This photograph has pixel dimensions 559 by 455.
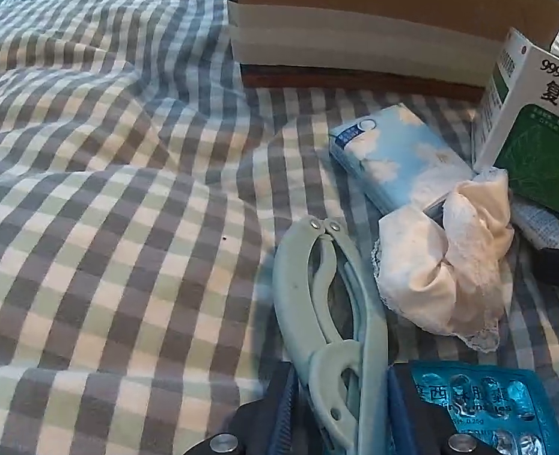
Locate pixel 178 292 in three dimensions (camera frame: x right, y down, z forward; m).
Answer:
(-0.037, 0.022, 0.129)

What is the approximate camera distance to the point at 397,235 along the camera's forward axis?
0.456 ft

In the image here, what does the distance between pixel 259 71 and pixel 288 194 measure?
0.342ft

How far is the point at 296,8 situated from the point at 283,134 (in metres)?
0.080

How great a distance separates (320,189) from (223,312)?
0.093 meters

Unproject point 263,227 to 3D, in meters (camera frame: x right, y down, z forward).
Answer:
(-0.008, 0.000, 0.181)

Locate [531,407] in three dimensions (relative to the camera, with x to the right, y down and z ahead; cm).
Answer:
(10.1, 7.1, 11.2)

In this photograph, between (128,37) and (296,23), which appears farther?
(128,37)

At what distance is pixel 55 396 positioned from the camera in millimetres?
77

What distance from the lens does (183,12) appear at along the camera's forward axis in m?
0.293

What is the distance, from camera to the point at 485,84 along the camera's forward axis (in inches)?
8.68

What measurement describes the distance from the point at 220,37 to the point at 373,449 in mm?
297

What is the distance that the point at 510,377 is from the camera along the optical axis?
0.124 m

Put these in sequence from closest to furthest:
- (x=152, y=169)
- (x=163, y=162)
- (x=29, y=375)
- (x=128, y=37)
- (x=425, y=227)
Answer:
(x=29, y=375) → (x=425, y=227) → (x=152, y=169) → (x=163, y=162) → (x=128, y=37)

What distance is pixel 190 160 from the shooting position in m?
0.214

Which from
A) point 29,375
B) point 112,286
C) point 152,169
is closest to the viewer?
point 29,375

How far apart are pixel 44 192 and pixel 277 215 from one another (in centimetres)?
11.5

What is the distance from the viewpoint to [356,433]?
0.093 metres

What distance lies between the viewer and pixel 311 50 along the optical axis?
0.222 meters

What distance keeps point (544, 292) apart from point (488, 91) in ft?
0.393

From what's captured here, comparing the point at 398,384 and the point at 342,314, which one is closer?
the point at 398,384

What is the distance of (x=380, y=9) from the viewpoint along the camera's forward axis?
0.188 metres

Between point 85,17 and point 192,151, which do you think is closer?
point 192,151
